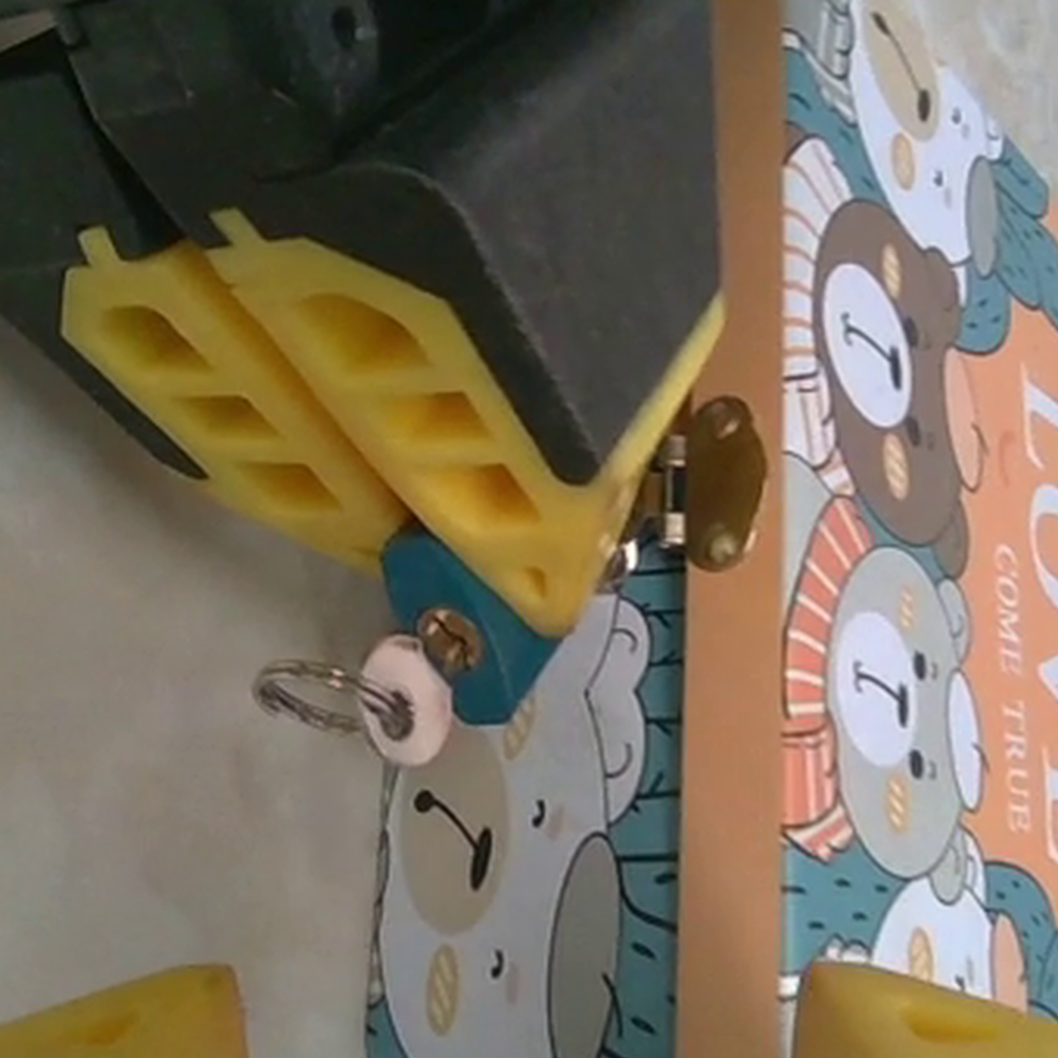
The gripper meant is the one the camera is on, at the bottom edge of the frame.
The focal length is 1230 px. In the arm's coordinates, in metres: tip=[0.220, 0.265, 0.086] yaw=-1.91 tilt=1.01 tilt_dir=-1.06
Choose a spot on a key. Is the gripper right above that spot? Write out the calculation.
Key: at (406, 707)
Going straight down, the gripper lands at: (40, 966)
Gap right in the image ≈ 0.020 m
Gap up in the image ≈ 0.029 m
Image right, in the arm's axes = (cos(yaw), sin(yaw)) = (cos(-1.91), sin(-1.91)) = (-0.333, -0.943)
Image up, in the arm's axes = (-sin(yaw), cos(yaw)) = (0.943, -0.333)
Move = gap right × image right + gap up × image up = 0.020 × (-0.333, -0.943) + 0.029 × (0.943, -0.333) = (0.021, -0.029) m
New position = tip + move = (0.220, 0.265) + (0.021, -0.029) = (0.241, 0.236) m
Length of the move = √(0.021² + (-0.029)²) = 0.036 m
Lined up (within 0.02 m)? 0.036 ≥ 0.02, so no
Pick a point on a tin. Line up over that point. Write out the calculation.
Tin: at (919, 580)
Going straight down, the gripper lands at: (40, 966)
Gap right in the image ≈ 0.086 m
Gap up in the image ≈ 0.051 m
Image right, in the arm's axes = (cos(yaw), sin(yaw)) = (cos(-1.91), sin(-1.91)) = (-0.333, -0.943)
Image up, in the arm's axes = (-sin(yaw), cos(yaw)) = (0.943, -0.333)
Move = gap right × image right + gap up × image up = 0.086 × (-0.333, -0.943) + 0.051 × (0.943, -0.333) = (0.019, -0.098) m
New position = tip + move = (0.220, 0.265) + (0.019, -0.098) = (0.239, 0.167) m
Length of the move = √(0.019² + (-0.098)²) = 0.100 m
Lined up before the move (within 0.02 m)? 0.100 ≥ 0.02, so no
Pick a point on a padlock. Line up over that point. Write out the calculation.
Padlock: at (493, 645)
Going straight down, the gripper lands at: (40, 966)
Gap right in the image ≈ 0.023 m
Gap up in the image ≈ 0.036 m
Image right, in the arm's axes = (cos(yaw), sin(yaw)) = (cos(-1.91), sin(-1.91)) = (-0.333, -0.943)
Image up, in the arm's axes = (-sin(yaw), cos(yaw)) = (0.943, -0.333)
Move = gap right × image right + gap up × image up = 0.023 × (-0.333, -0.943) + 0.036 × (0.943, -0.333) = (0.026, -0.034) m
New position = tip + move = (0.220, 0.265) + (0.026, -0.034) = (0.246, 0.231) m
Length of the move = √(0.026² + (-0.034)²) = 0.043 m
Lined up before the move (within 0.02 m)? 0.043 ≥ 0.02, so no
